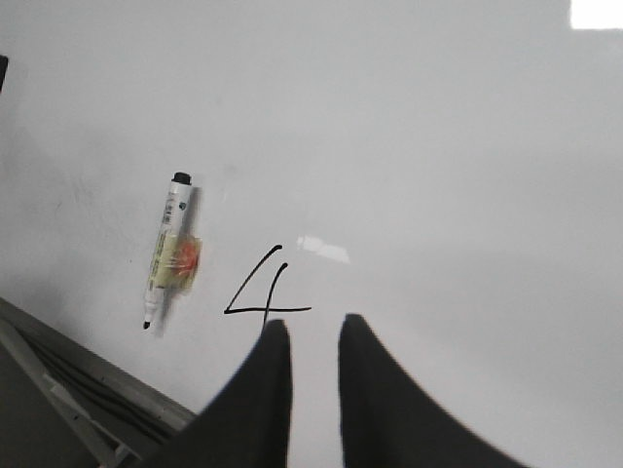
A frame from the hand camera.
Between the point at column 78, row 28 and the point at column 349, row 293, the one closer to the camera is the point at column 349, row 293.
In camera coordinates, the point at column 263, row 60 has a depth of 0.374 meters.
Looking through the camera, the point at column 226, row 67 is about 0.396 meters away.
Relative to the camera, the point at column 116, row 91 sits at a depth of 0.481 meters.
The camera's distance to the point at column 277, row 210 comes out to 0.354 meters.
